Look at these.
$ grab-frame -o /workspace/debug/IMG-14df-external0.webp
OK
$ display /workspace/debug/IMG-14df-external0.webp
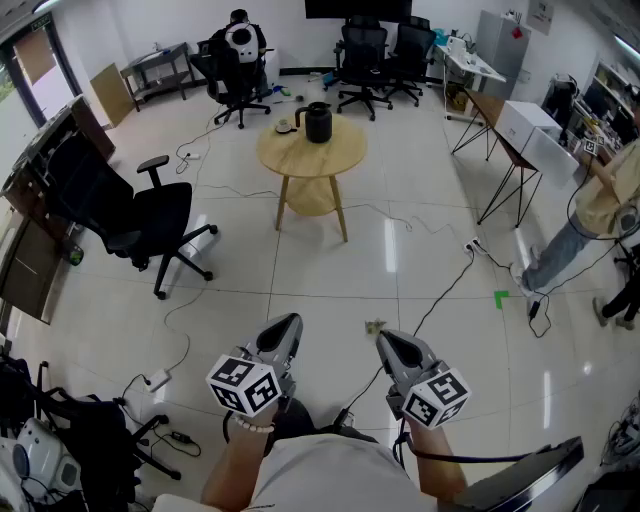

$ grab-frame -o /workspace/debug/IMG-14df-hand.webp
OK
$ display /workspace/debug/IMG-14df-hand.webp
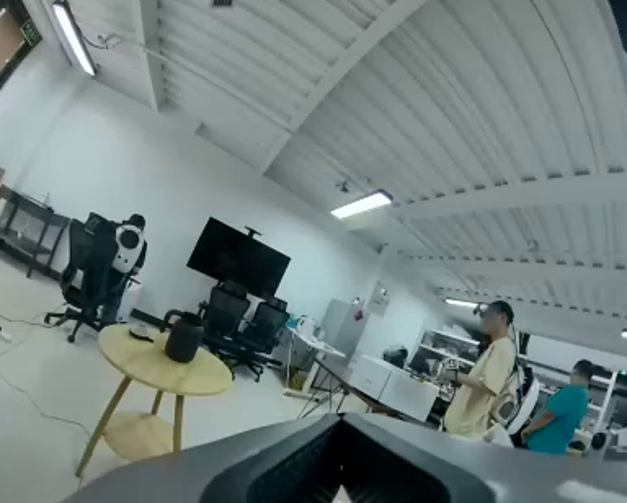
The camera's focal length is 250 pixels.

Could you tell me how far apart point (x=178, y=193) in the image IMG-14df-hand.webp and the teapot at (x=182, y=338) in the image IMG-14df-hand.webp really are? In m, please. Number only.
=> 3.15
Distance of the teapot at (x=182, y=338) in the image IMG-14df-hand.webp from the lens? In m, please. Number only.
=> 0.94
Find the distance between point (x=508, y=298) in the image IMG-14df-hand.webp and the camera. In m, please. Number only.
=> 3.95
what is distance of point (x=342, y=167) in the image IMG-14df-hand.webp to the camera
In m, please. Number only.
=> 3.13
